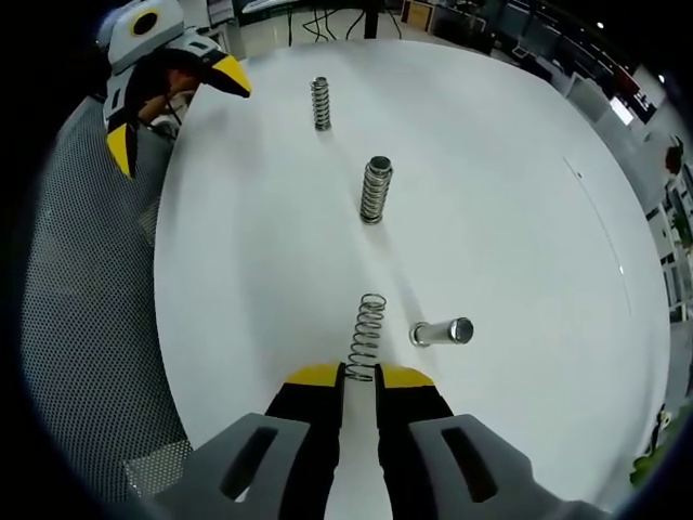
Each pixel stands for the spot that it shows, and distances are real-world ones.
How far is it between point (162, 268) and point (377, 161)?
193mm

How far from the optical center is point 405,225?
0.554 feet

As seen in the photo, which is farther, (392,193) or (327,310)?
(392,193)

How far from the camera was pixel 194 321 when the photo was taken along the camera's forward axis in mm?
138

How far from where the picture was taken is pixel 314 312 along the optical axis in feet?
0.477

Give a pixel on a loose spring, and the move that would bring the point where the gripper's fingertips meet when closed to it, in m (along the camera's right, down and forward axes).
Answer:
(368,328), offset (0.005, -0.020, 0.018)

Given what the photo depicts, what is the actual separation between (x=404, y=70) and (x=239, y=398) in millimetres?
463

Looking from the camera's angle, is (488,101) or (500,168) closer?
(500,168)

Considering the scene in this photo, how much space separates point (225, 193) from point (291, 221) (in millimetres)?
75

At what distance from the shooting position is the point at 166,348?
128mm

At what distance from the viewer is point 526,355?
5.41 inches

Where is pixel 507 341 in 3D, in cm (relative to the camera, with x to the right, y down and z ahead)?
(11.7, 6.0, 14.2)

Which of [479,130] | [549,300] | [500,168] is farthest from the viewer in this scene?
[479,130]

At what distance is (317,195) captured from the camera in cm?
17.5

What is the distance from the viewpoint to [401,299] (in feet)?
0.494

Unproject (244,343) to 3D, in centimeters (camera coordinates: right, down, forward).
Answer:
(-7.5, 5.4, 13.6)

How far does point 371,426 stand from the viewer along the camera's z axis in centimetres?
12.2

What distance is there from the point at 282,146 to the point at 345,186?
0.272 feet
